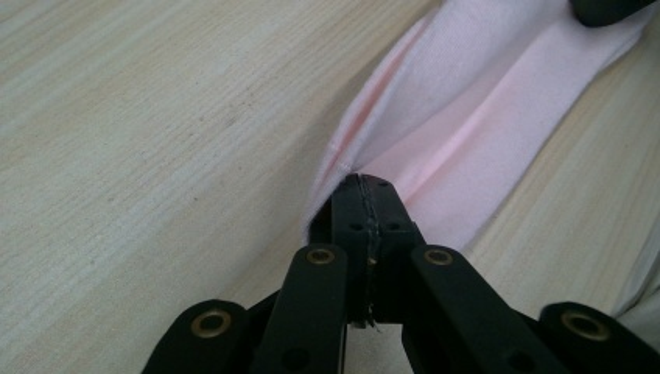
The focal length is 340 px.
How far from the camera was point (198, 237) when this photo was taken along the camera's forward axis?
10.6cm

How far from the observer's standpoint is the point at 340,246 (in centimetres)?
7.8

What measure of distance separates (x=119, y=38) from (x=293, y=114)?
0.227 ft

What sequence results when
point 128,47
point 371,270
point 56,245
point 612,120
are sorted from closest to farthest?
point 371,270 < point 56,245 < point 128,47 < point 612,120

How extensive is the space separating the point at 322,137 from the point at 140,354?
85 mm

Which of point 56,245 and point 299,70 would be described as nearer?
point 56,245

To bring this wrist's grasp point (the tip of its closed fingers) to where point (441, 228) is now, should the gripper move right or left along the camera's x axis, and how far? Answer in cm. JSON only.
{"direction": "right", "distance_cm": 2.4}

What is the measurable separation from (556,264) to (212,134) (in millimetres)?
132

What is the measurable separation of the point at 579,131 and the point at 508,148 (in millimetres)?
50

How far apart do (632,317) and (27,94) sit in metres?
0.223

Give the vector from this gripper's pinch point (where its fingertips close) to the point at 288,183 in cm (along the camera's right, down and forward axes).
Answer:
(-2.4, -0.9, 0.2)

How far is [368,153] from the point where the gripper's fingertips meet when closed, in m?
0.019

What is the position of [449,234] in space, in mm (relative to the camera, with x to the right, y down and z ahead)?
(36, 14, 101)

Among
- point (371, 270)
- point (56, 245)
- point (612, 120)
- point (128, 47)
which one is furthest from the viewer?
point (612, 120)

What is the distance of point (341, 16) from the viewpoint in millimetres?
140

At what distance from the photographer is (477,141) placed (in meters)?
0.117

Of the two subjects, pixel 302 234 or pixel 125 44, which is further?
pixel 125 44

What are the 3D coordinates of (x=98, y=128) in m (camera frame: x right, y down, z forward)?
(-0.077, -0.020, 0.111)

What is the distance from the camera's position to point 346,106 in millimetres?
117

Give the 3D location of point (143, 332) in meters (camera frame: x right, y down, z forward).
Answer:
(-0.054, 0.042, 0.097)

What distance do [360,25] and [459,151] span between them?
0.068 m

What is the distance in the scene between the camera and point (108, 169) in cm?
10.8

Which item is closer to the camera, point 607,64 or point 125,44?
point 125,44

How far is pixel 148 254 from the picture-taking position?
10.3 cm

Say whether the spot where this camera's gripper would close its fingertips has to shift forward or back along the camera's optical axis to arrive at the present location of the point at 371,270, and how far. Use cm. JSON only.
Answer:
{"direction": "back", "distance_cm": 3.6}

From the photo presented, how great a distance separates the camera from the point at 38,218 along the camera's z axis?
3.98 inches

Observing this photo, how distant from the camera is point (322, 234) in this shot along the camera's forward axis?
0.089 meters
